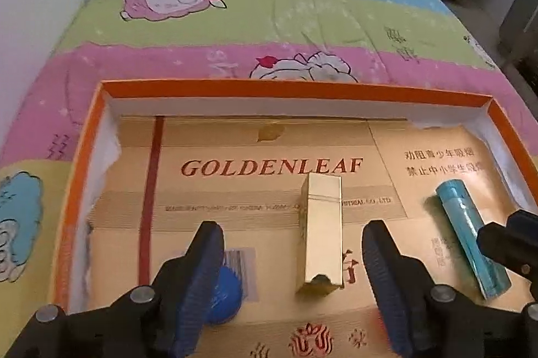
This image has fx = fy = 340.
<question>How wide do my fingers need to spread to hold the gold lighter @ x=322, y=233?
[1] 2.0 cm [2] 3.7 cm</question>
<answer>1</answer>
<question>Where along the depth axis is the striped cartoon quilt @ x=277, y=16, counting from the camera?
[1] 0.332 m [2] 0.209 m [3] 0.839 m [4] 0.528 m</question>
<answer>1</answer>
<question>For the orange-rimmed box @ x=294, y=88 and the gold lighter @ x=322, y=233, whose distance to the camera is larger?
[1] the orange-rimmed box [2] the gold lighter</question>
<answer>1</answer>
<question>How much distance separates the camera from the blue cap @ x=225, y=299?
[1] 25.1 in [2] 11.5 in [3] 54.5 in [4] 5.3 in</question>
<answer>4</answer>
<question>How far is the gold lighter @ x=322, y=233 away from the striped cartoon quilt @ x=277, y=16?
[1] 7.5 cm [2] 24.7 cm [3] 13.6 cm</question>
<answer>2</answer>
